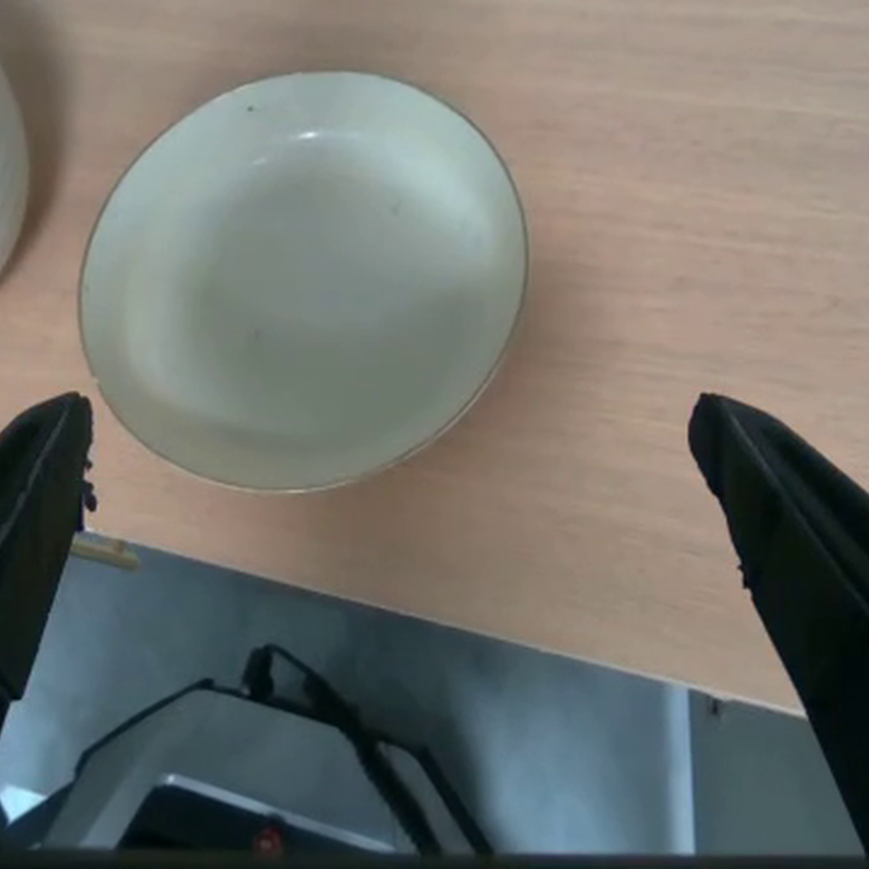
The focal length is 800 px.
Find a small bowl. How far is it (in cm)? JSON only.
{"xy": [305, 266], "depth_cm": 27.6}
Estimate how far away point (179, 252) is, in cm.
28.5
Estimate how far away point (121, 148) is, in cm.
30.8
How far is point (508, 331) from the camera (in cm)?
23.5
